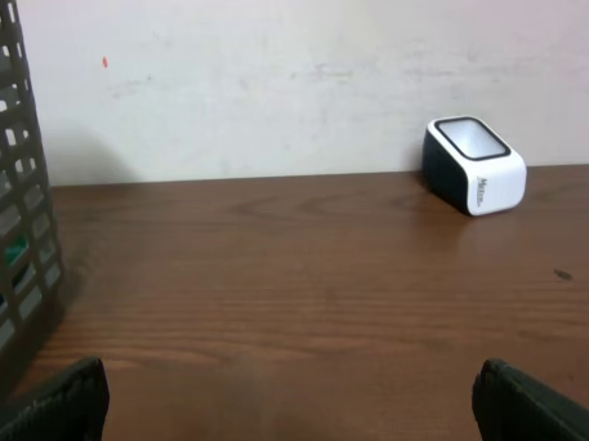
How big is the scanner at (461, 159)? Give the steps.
True size ≈ 14.0 cm
Edge pixels: (426, 129), (514, 206)
Apparent size = √((514 − 426)² + (206 − 129)²) = 117 px
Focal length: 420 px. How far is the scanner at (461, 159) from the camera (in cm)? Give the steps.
Distance from the camera = focal length × true size / apparent size = 420 × 14.0 / 117 = 50.3 cm
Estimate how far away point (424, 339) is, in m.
0.332
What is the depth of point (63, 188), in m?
0.592
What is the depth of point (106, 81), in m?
0.533
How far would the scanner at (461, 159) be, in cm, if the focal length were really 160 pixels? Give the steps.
Distance from the camera = focal length × true size / apparent size = 160 × 14.0 / 117 = 19.1 cm
